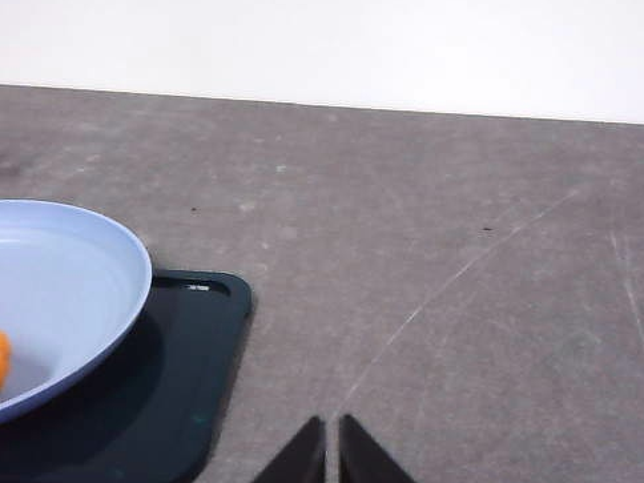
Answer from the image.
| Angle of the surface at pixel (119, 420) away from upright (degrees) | 89 |
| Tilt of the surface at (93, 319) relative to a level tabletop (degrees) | 10 |
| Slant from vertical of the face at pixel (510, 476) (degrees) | 90 |
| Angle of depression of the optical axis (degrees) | 29 |
